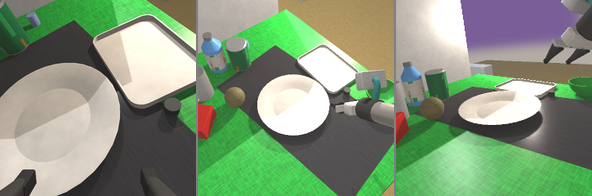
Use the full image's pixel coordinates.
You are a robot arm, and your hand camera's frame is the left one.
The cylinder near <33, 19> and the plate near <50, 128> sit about 34.3 centimetres from each other.
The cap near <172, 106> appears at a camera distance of 24.7 centimetres.
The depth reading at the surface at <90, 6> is 48.8 centimetres.
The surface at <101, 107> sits 28.0 centimetres from the camera.
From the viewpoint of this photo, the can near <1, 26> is 37.5 centimetres away.
